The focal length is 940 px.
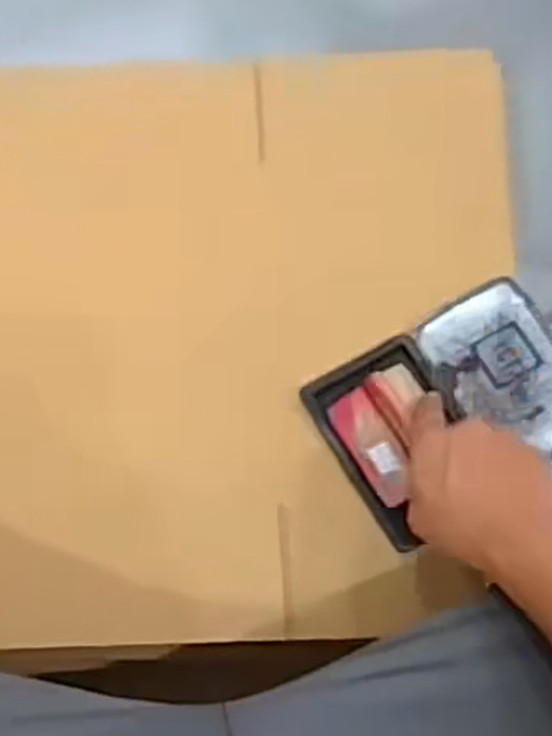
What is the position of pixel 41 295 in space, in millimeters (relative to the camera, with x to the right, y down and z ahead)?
(-180, -55, 714)

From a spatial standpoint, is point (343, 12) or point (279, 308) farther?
point (343, 12)

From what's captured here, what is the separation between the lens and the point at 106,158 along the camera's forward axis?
29.51 inches

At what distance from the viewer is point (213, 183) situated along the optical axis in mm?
774

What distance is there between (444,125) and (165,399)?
0.321 metres

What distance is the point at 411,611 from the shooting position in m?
0.670

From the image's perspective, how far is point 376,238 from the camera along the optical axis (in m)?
0.771

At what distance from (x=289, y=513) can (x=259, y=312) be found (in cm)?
16.4

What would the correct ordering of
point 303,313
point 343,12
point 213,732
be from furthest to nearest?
point 343,12, point 303,313, point 213,732

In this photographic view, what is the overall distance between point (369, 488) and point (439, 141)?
295mm

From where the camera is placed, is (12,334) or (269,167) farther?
(269,167)

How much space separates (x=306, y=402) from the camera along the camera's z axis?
28.10 inches

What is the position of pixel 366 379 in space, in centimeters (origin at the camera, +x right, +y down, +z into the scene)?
(6.5, 0.9, 70.4)

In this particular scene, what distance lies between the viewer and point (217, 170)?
2.546 feet

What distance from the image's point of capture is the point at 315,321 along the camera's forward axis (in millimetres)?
755

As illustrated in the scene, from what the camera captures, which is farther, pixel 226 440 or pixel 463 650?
pixel 226 440

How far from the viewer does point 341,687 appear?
20.94 inches

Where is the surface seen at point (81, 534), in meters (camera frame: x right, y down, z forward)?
(-0.141, 0.121, 0.669)

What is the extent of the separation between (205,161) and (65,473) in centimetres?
27.8

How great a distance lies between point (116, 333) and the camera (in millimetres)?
727

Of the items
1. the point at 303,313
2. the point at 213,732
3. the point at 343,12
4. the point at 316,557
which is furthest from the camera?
the point at 343,12

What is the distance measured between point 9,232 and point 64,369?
11.3 centimetres

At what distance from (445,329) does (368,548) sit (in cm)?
18.1
